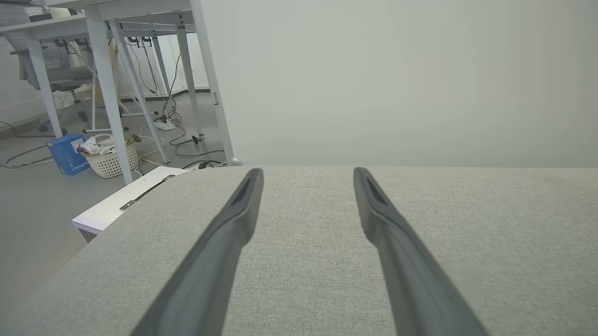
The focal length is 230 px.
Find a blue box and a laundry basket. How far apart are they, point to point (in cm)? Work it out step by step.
Blue box: pixel (68, 154), depth: about 127.5 cm
Laundry basket: pixel (110, 157), depth: about 119.1 cm
Gap in the image plane: about 33.7 cm
Depth gap = 127.5 - 119.1 = 8.4 cm
Distance = sqrt(gap in the image plane^2 + depth gap^2) = sqrt(33.7^2 + 8.4^2) = 34.7 cm
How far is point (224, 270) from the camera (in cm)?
6.6
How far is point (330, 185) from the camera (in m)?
0.371
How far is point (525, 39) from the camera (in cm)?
45.2
